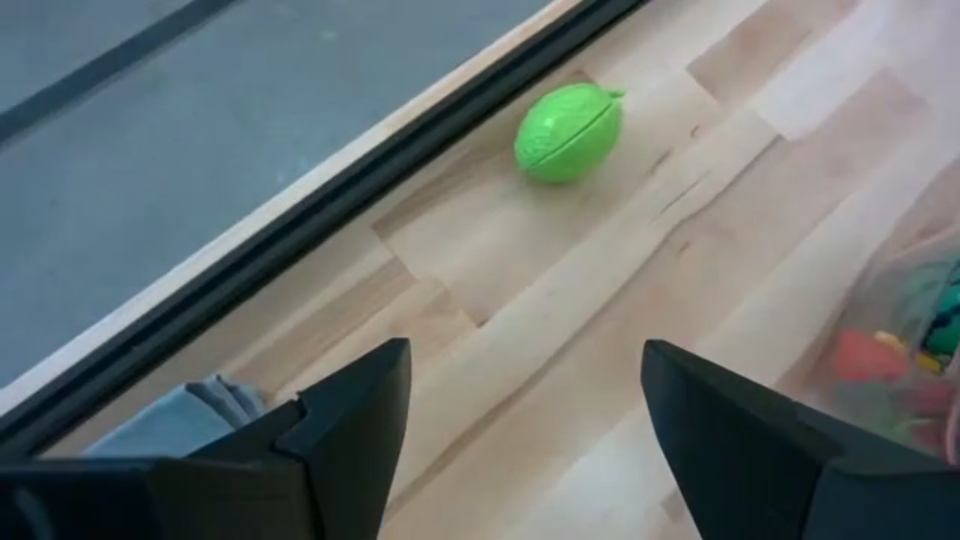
| viewer distance to the green fruit seen at 567,134 | 25.7 cm |
| the green fruit seen at 567,134 est. width | 5.1 cm |
